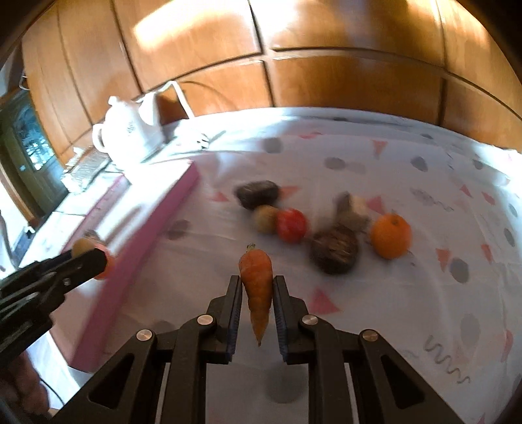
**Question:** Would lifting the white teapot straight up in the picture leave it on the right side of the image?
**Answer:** no

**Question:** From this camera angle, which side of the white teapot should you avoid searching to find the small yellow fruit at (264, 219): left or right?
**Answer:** left

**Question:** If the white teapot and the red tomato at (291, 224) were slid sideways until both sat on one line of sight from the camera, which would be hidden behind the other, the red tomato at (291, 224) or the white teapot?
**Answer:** the white teapot

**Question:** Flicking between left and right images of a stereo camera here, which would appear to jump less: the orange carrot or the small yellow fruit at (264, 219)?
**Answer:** the small yellow fruit

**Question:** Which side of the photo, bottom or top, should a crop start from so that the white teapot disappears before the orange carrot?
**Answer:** top

